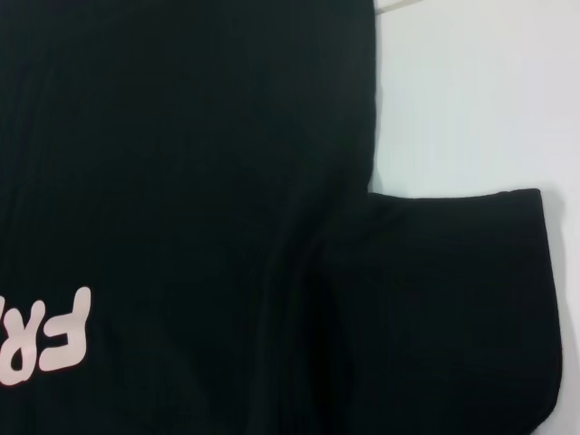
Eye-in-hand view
<question>Do you think point x=143, y=342 or point x=307, y=360 is closer to the camera?</question>
<answer>The nearer one is point x=307, y=360.</answer>
<question>How far is point x=279, y=229 from where the picture was taken?</question>
<answer>Close to 0.284 metres.</answer>
<question>Is point x=228, y=285 located more distant from the camera compared to point x=425, y=274?</question>
<answer>Yep</answer>
<question>Which is closer to where the photo was taken from, point x=209, y=344 or point x=517, y=273?</question>
<answer>Should be point x=517, y=273.</answer>
<question>Checking: how far is point x=425, y=274 from point x=228, y=285?</question>
<answer>I'd say 0.101 metres.</answer>
<question>Measure point x=209, y=344 to point x=279, y=229, straight line.</question>
<answer>It's about 0.067 metres.</answer>
<question>Find the real distance, not the image one, between point x=143, y=342 and point x=517, y=273.</question>
<answer>About 0.189 metres apart.</answer>
